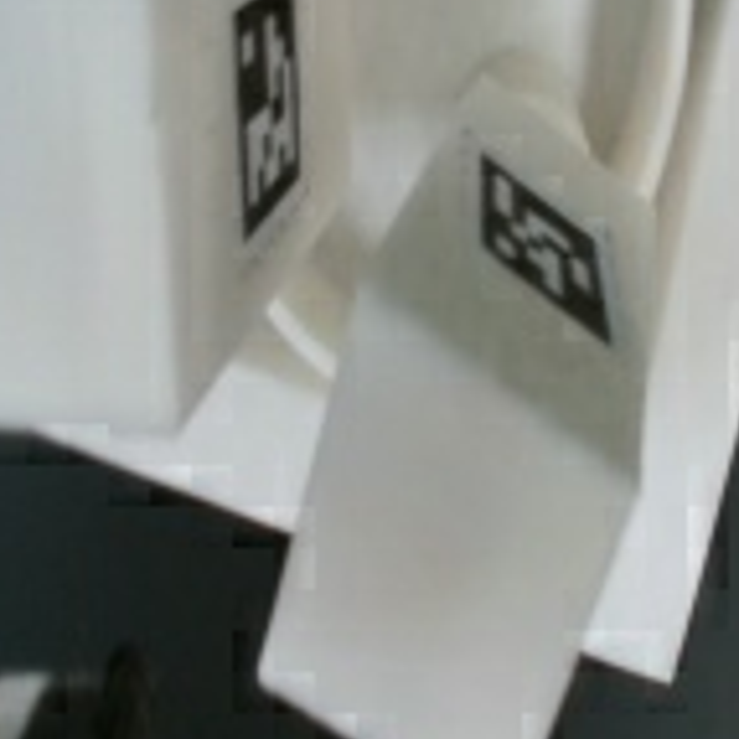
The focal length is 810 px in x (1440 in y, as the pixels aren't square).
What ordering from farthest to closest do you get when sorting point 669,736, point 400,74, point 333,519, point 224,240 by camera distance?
point 669,736
point 400,74
point 224,240
point 333,519

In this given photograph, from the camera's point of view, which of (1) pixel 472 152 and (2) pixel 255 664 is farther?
(2) pixel 255 664

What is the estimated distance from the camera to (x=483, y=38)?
0.578 feet

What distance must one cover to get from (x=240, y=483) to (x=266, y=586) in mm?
46

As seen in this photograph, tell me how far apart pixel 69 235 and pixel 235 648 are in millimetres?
132

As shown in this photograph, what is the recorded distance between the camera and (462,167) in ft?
0.398

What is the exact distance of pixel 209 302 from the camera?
0.117m

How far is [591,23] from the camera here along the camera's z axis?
0.564ft

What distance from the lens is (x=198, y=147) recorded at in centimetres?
11.2

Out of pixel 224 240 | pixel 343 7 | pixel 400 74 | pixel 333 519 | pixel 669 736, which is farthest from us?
pixel 669 736

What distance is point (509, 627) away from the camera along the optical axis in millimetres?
101

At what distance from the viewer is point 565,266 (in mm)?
117

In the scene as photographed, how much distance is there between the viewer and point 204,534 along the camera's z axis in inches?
8.69

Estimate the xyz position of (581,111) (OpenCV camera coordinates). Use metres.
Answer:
(0.047, -0.032, 0.175)

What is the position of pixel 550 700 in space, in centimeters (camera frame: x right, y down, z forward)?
(2.3, 2.4, 10.3)

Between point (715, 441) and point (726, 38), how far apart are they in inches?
1.93

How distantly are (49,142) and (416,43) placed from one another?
9.2 centimetres

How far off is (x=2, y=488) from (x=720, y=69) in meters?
0.184

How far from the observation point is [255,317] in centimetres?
13.1

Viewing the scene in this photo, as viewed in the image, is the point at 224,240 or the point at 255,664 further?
the point at 255,664

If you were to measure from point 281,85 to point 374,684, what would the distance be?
0.196 feet

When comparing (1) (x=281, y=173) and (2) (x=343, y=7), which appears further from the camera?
(2) (x=343, y=7)

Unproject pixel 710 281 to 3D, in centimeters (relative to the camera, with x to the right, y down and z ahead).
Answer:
(6.9, -1.0, 16.0)
